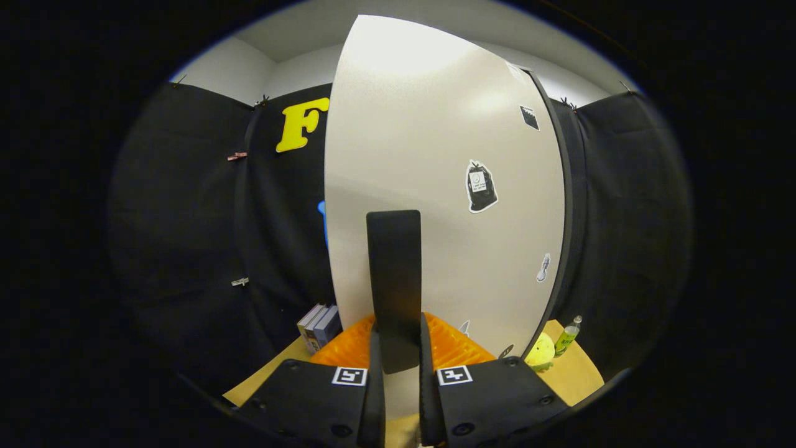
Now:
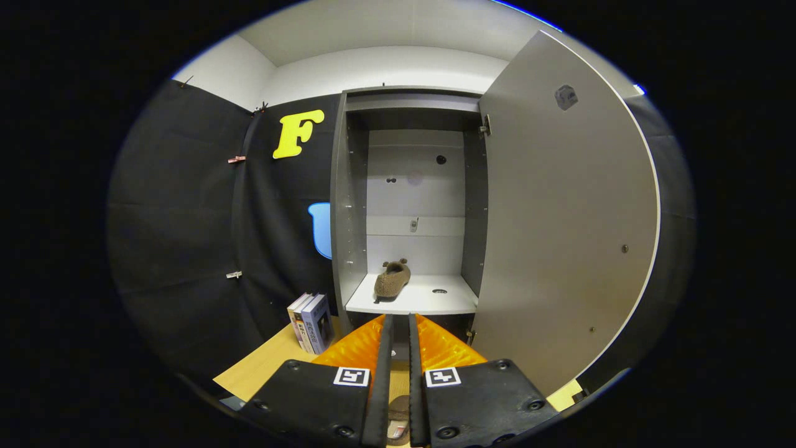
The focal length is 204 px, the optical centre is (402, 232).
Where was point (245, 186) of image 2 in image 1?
[248, 184]
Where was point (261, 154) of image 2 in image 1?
[263, 149]
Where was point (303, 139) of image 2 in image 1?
[309, 129]
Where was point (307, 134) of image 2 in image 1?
[313, 123]
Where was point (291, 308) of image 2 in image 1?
[301, 324]
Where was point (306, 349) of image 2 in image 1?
hidden
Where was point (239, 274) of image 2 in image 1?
[245, 281]
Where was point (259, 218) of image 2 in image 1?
[264, 219]
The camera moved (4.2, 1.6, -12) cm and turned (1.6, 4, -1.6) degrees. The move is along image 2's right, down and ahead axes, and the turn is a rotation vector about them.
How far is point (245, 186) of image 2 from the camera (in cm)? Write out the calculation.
Match in image 1: (248, 184)
Lens distortion: too large to triangulate
Estimated depth ≈ 86.7 cm
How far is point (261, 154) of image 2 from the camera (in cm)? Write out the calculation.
Match in image 1: (263, 149)
Lens distortion: too large to triangulate
Estimated depth ≈ 87.4 cm
